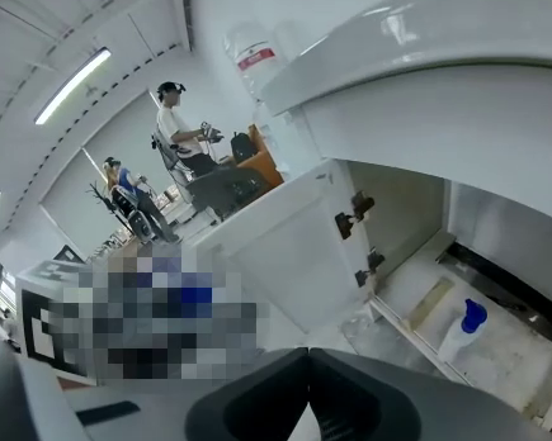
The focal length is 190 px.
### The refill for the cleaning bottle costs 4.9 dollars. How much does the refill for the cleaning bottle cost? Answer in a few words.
4.9 dollars

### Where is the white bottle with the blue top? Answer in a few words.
Inside the open cabinet

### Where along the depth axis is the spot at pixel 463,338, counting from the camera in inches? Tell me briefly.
8.0 inches from the camera.

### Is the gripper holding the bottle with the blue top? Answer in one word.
No

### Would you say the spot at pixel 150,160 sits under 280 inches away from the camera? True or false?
true

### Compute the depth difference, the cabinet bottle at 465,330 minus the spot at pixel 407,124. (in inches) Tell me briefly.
Estimated 2.7 inches.

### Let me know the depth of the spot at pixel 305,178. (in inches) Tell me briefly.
About 12.0 inches.

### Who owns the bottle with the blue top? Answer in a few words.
Can't tell from the photo

